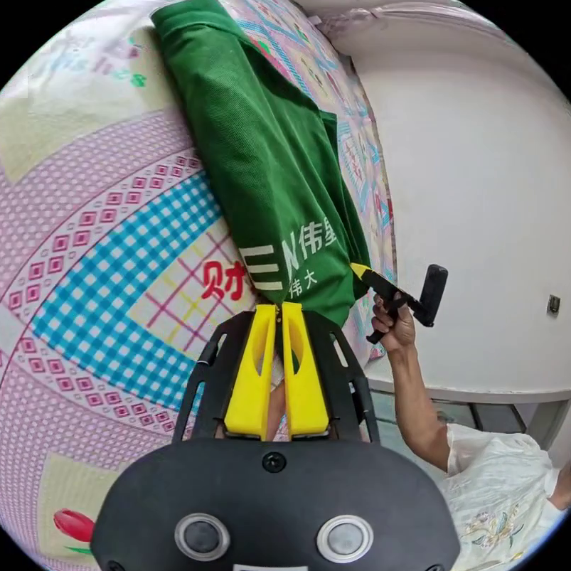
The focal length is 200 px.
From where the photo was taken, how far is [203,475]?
0.113 ft

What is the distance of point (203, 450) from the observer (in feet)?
0.135

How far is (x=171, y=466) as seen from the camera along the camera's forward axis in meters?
0.035

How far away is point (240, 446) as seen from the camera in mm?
44

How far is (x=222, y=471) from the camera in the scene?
36mm

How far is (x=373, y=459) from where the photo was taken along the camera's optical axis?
0.040 metres

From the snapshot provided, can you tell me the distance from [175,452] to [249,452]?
0.072ft

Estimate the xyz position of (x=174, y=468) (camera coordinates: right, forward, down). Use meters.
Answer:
(-0.031, 0.034, 0.049)

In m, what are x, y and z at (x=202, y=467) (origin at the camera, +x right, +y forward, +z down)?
(-0.022, 0.036, 0.048)

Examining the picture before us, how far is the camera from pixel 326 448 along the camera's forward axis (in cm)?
4.4

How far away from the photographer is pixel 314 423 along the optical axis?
59mm

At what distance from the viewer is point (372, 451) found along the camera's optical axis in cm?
4.2

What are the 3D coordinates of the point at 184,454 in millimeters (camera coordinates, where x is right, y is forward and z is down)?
(-29, 39, 47)

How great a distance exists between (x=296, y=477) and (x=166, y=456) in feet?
0.123
